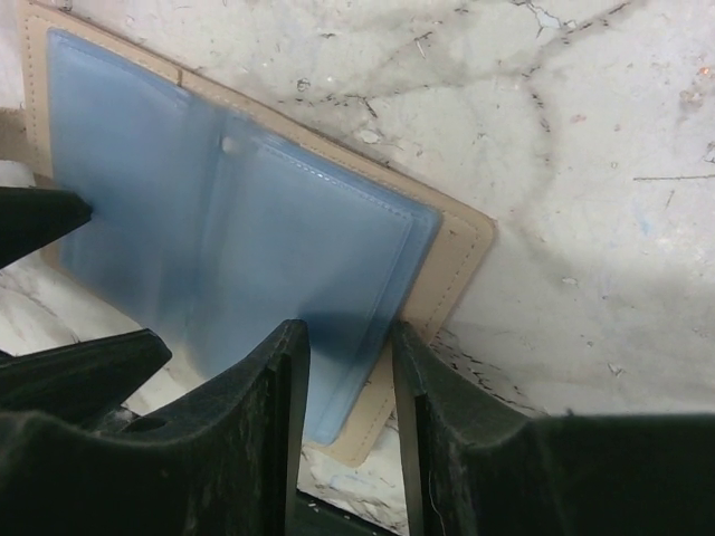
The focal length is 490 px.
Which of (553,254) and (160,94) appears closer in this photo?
(553,254)

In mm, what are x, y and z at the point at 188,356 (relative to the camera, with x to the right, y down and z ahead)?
(-68, 35, 194)

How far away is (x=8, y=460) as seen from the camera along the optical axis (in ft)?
0.106

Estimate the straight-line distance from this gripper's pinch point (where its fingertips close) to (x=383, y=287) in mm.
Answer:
18

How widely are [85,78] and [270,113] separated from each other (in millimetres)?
67

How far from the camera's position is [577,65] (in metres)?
0.107

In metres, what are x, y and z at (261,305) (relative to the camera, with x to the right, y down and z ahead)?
(-0.032, 0.013, 0.164)

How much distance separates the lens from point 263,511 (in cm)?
8.5

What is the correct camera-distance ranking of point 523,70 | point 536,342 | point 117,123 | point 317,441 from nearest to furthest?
point 523,70 → point 536,342 → point 117,123 → point 317,441

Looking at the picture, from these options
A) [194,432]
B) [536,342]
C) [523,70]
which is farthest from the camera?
[536,342]

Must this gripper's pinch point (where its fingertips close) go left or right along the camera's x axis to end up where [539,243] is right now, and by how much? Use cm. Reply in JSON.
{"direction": "right", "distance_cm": 5.0}

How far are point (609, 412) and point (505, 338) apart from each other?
0.119ft

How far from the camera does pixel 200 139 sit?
0.493ft

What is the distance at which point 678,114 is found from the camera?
4.08 inches

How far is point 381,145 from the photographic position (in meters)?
0.132

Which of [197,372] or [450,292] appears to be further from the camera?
[197,372]

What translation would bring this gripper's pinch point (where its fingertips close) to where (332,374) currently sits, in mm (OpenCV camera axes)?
(-6, 17, 16)

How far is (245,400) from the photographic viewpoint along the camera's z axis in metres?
0.085

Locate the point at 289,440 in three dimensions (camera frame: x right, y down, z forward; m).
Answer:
(-0.015, 0.039, 0.110)

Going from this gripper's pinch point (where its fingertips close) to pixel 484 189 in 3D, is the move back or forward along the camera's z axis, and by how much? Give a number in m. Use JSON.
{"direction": "back", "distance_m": 0.023}

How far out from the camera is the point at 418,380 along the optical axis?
9.5 cm

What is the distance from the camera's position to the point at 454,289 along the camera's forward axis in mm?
140

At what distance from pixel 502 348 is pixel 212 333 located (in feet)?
0.338

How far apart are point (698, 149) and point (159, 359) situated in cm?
15.1

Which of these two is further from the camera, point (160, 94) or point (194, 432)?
point (160, 94)

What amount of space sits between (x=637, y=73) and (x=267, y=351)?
104 millimetres

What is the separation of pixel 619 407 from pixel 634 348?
0.019 metres
